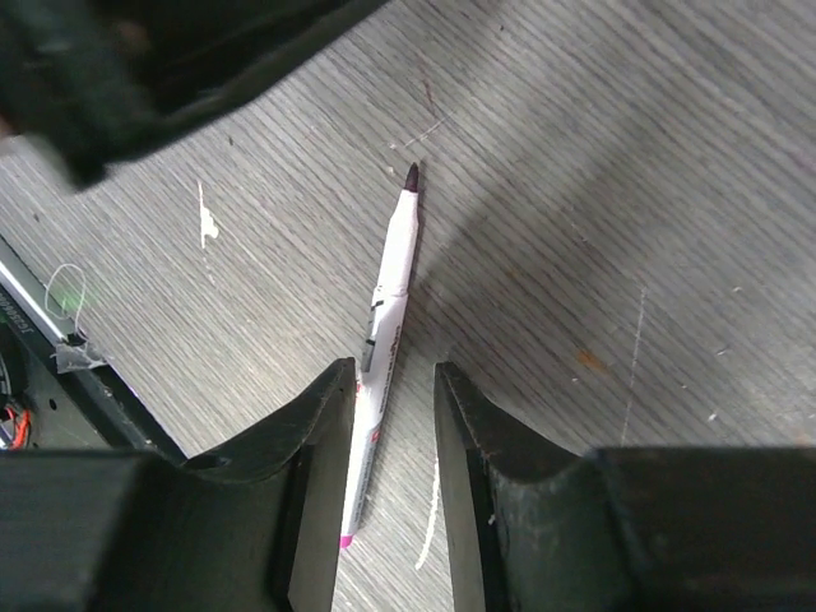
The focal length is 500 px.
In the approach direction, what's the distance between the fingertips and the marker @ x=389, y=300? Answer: about 14 mm
